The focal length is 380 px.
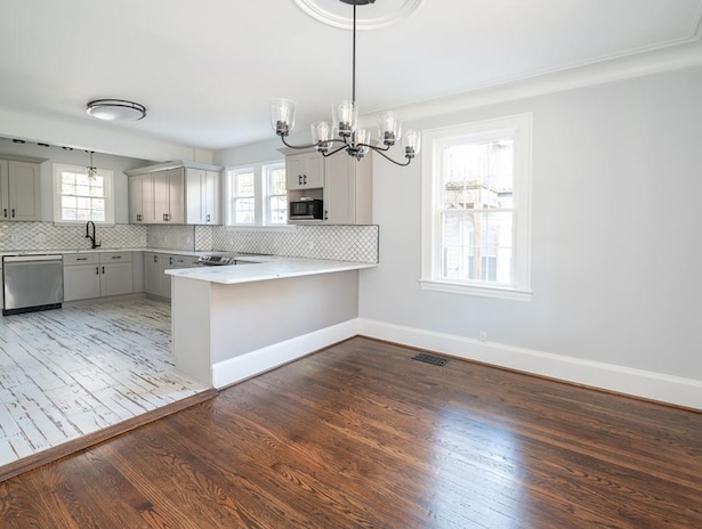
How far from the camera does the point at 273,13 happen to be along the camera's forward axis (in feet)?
7.88

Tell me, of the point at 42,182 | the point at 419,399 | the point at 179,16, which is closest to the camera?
the point at 179,16

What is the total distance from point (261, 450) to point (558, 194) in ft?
10.1

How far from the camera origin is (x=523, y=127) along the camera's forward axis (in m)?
3.48

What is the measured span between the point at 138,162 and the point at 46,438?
6.31 m

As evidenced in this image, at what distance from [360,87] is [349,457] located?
10.2 feet

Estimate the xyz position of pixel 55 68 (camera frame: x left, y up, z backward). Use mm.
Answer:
(2495, 1651, -3239)

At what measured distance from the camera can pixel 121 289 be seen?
678cm

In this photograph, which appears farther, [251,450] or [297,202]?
[297,202]

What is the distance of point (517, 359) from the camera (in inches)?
141

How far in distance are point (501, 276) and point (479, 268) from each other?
0.23m

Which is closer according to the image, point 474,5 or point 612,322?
point 474,5

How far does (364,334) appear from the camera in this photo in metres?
4.69

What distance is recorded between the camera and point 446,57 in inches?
117

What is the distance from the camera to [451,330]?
401 centimetres

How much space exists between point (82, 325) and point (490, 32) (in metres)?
5.61

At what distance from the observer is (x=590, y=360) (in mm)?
3246

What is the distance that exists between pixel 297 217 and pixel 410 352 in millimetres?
2129

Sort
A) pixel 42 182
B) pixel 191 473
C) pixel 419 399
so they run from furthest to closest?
pixel 42 182 → pixel 419 399 → pixel 191 473

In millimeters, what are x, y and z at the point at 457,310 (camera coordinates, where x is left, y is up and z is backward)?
(-1098, -479, -3962)

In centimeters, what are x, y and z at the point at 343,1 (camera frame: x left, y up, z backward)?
(5, 153, -224)

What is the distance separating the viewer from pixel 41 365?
11.6 ft

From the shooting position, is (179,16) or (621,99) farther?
(621,99)
